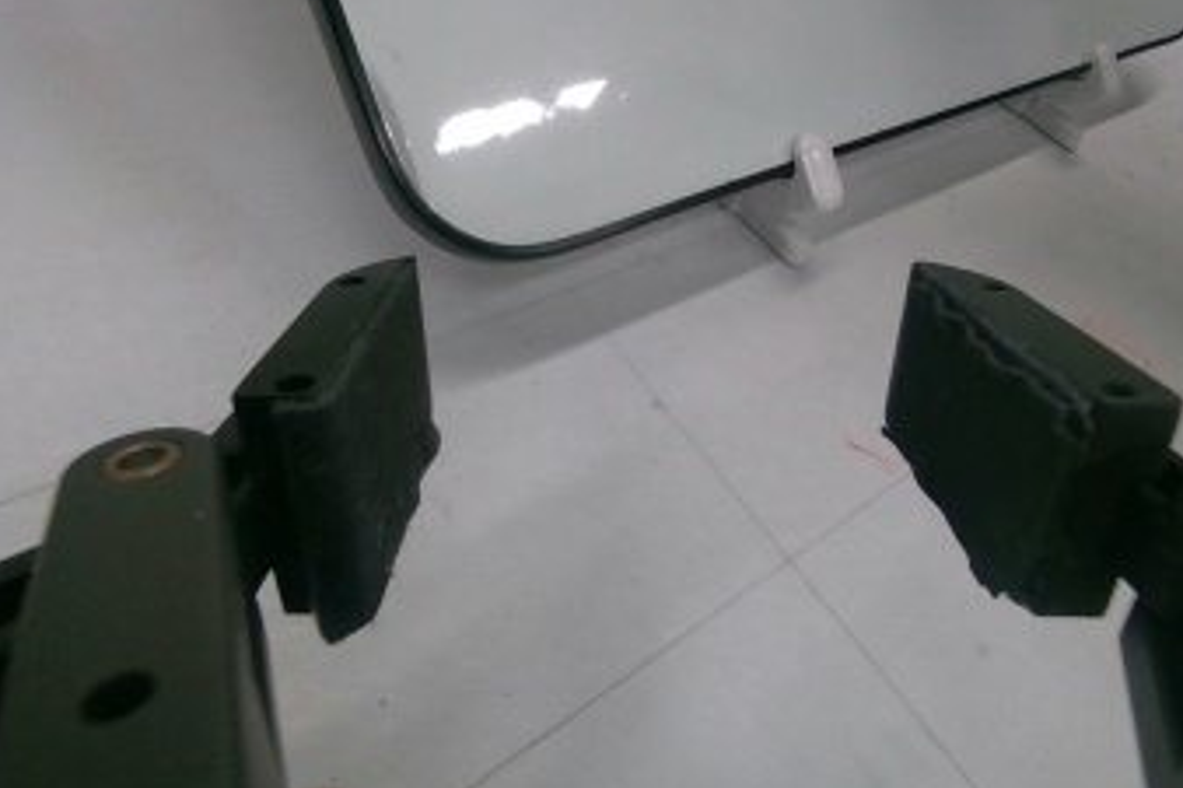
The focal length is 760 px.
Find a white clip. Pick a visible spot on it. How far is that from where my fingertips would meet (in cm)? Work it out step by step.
Where the fingertips would meet: pixel (649, 352), depth ≈ 10.8 cm
White clip: pixel (778, 204), depth ≈ 22.5 cm
Ahead = object depth − fingertip depth = 22.5 − 10.8 = 11.7 cm
Right of the fingertips ≈ 4.3 cm
Down from the fingertips ≈ -4.9 cm
Straight-line distance = √(ahead² + right² + down²) = √(11.7² + 4.3² + (-4.9)²) = 13.4 cm
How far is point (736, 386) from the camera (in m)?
0.201
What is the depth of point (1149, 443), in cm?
7.5
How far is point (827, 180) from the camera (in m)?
0.213
